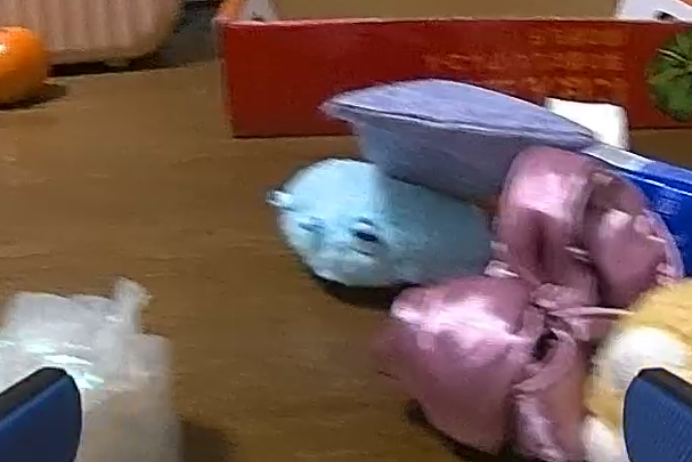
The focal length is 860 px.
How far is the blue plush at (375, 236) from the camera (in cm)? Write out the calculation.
Physical size ~ 4.3 cm
Edges: (355, 286), (398, 182)
Size in pixels = sqrt((398 - 355)**2 + (286 - 182)**2) = 113 px
Depth = focal length * physical size / size in pixels = 860 * 4.3 / 113 = 32.7 cm
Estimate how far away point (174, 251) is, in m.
0.376
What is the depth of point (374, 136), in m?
0.318
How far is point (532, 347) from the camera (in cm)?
22.5
